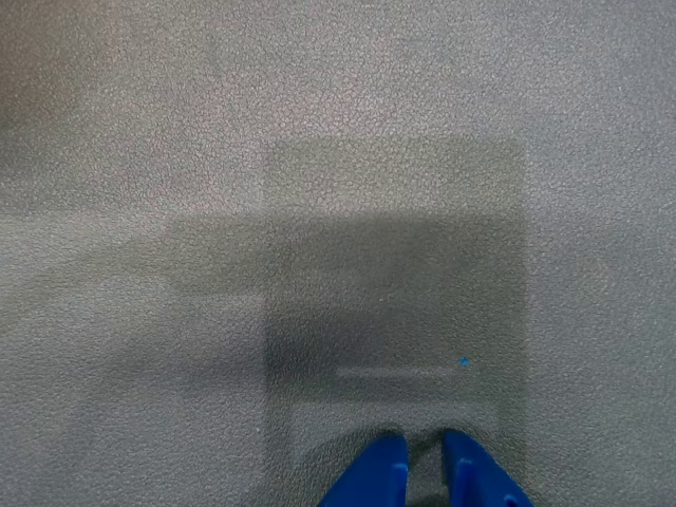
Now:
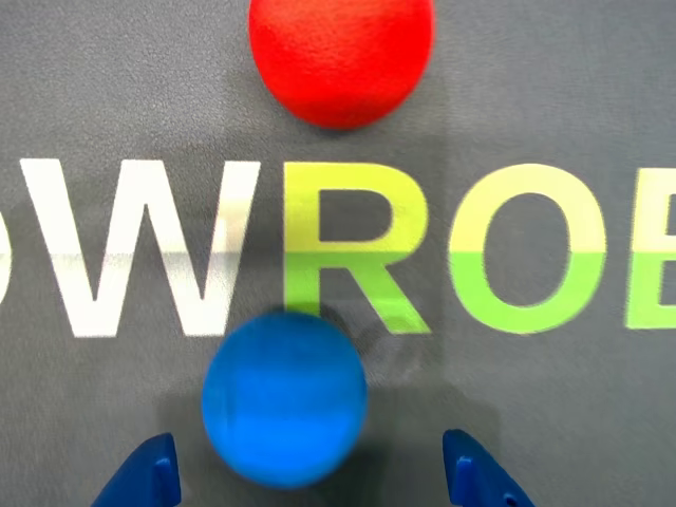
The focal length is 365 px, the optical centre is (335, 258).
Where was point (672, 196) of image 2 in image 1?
out of view
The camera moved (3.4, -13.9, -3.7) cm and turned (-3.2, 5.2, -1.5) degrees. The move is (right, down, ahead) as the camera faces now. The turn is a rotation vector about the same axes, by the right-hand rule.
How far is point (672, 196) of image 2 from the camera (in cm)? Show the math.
Same point in image 1: out of view, so can't triangulate
Estimated depth ≈ 10.3 cm
